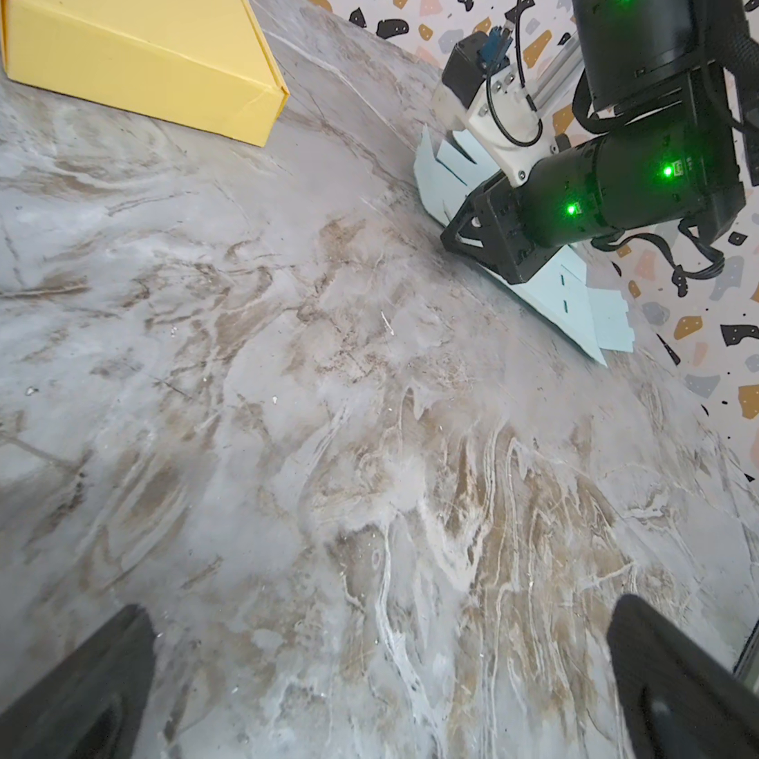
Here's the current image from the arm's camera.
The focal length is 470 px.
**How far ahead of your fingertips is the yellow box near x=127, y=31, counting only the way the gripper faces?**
0.241 metres

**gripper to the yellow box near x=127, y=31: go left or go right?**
left

